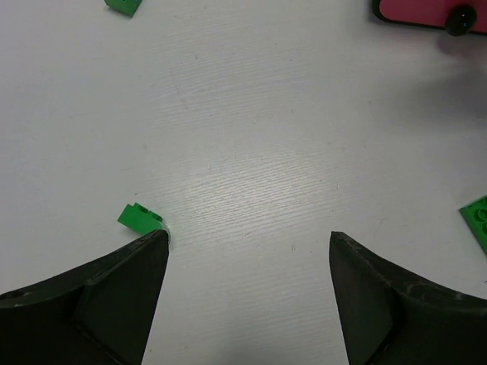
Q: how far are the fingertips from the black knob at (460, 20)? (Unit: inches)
15 inches
